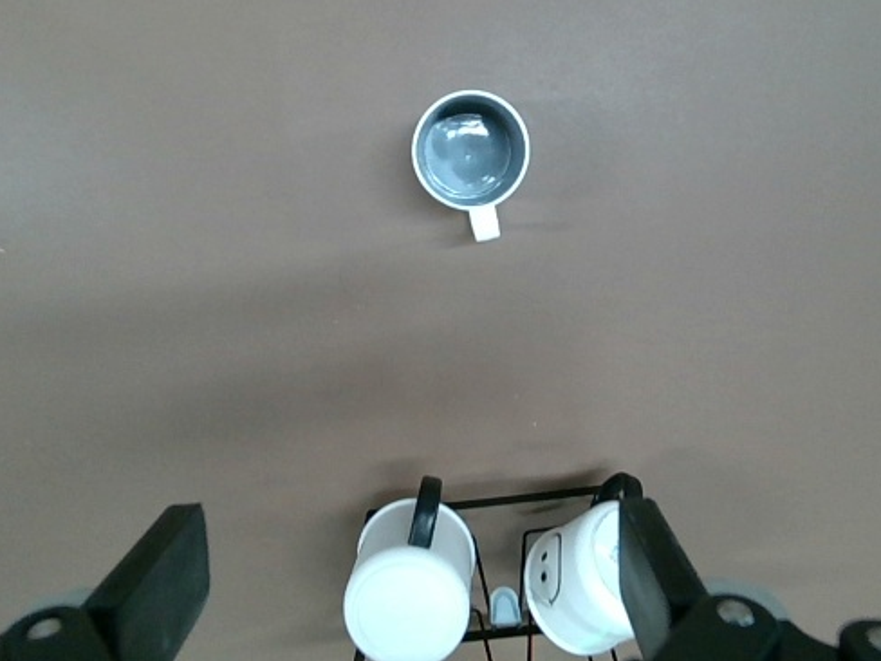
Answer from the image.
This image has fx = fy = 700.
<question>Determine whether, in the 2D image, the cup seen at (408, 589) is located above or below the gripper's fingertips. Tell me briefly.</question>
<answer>In the 2D image, the cup seen at (408, 589) is below the gripper's fingertips.</answer>
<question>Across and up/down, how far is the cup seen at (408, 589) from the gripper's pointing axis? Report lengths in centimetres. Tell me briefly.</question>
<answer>Shift 2.0 centimetres left and 19.6 centimetres down.</answer>
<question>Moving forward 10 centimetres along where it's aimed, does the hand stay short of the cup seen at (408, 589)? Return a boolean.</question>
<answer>True</answer>
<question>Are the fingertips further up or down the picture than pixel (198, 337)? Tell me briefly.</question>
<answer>In the picture, the fingertips appear further down.</answer>
